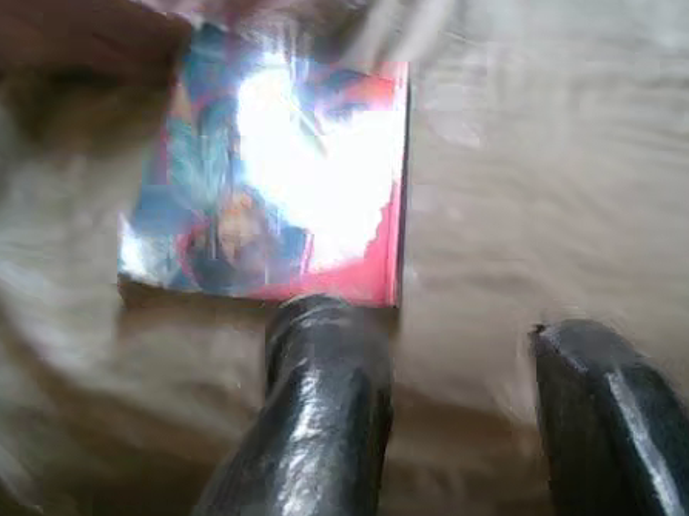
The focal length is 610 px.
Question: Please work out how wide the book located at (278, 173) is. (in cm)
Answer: 15.3

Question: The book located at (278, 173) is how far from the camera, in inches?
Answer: 15.1

